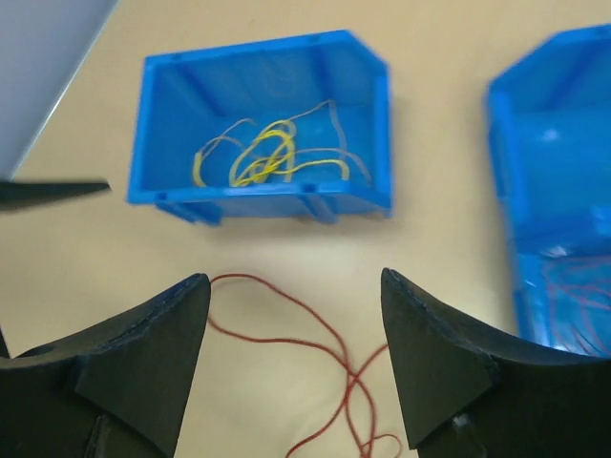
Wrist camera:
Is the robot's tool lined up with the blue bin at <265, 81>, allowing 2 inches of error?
no

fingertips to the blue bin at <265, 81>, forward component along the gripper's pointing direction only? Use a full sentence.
Looking down the gripper's axis, the fingertips are behind the blue bin at <265, 81> by 11.1 inches.

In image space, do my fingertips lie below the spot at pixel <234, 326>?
No.

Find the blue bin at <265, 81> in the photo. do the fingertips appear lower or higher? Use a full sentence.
The fingertips are lower in the photo.

